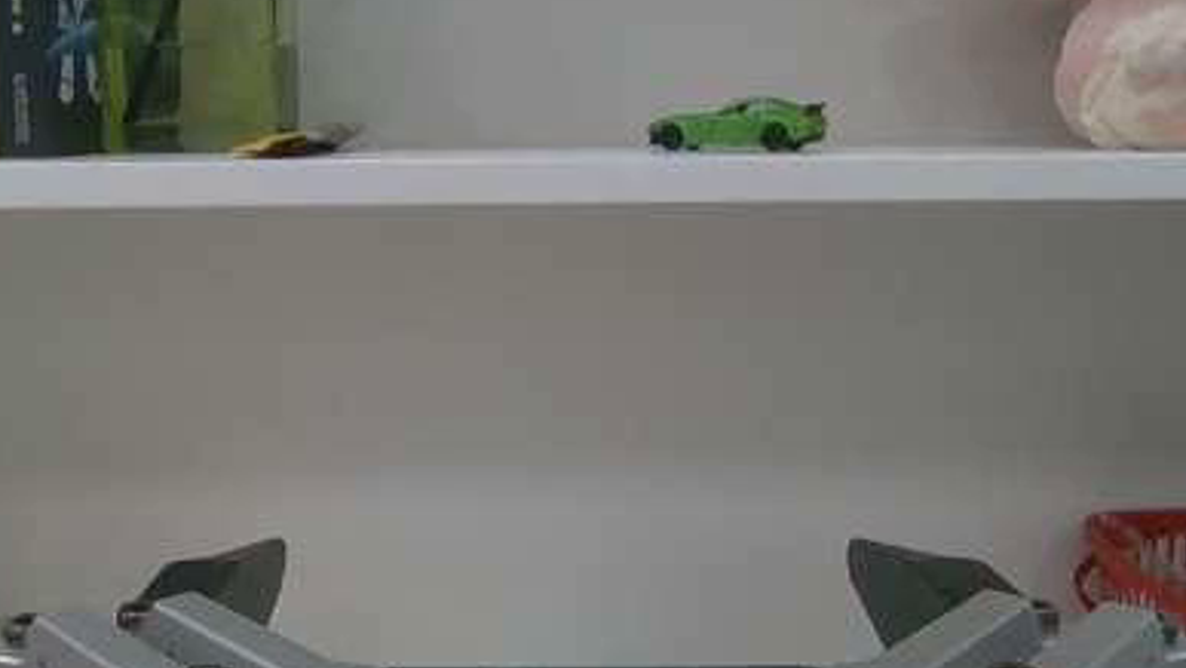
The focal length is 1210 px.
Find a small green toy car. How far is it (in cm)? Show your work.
Location: (770, 124)
Opposite edges: (651, 125), (825, 125)
Size in pixels = 825 - 651 = 174 px
Actual size ≈ 8.0 cm
Distance from the camera = focal length × actual size / size in pixels = 1210 × 8.0 / 174 = 55.6 cm
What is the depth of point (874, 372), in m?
0.741
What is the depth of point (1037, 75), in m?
0.717
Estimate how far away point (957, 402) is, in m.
0.744
